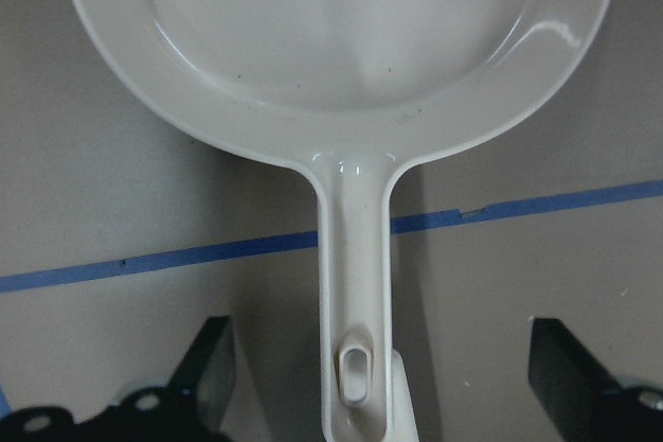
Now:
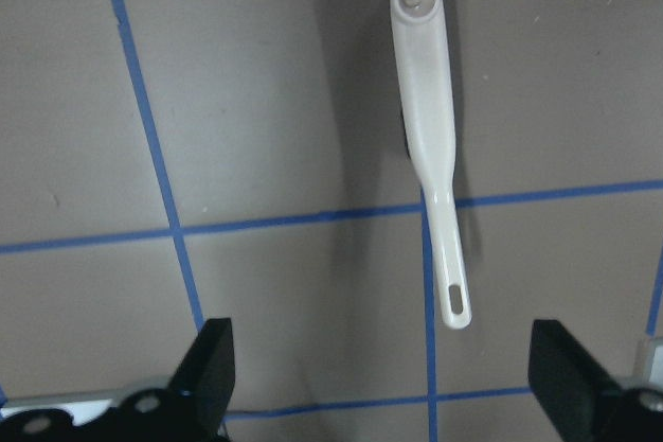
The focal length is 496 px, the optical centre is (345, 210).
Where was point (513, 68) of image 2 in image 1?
[504, 375]
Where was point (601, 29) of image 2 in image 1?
[616, 325]
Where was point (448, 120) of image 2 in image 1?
out of view
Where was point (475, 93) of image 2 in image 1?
[456, 405]
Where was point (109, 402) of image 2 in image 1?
out of view
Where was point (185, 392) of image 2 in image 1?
on the gripper
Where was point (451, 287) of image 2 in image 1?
out of view
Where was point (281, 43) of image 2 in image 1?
hidden
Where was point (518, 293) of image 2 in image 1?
out of view
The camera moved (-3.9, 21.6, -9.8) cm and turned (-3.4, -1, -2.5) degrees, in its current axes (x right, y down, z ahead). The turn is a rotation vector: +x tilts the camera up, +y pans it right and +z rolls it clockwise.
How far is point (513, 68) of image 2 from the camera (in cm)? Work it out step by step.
Same point in image 1: (504, 375)
Lens distortion: small
Without the rotation = (504, 375) rotated by (3.4, 1, 2.5) degrees = (504, 351)
Shift in y = 351 - 68 = 283 px
Pixels from centre = 351 - 210 = 141 px
Depth = (focal length × move down - pixels from centre × move ahead) / shift = (496 × 21.6 - 141 × (-9.8)) / 283 = (10713.6 - (-1381.8)) / 283 = 12095.4 / 283 = 42.7 cm
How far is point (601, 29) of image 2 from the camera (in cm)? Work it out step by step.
Same point in image 1: (616, 325)
Lens distortion: small
Without the rotation = (616, 325) rotated by (3.4, 1, 2.5) degrees = (619, 307)
Shift in y = 307 - 29 = 278 px
Pixels from centre = 307 - 210 = 97 px
Depth = (focal length × move down - pixels from centre × move ahead) / shift = (496 × 21.6 - 97 × (-9.8)) / 278 = (10713.6 - (-950.6)) / 278 = 11664.2 / 278 = 42.0 cm
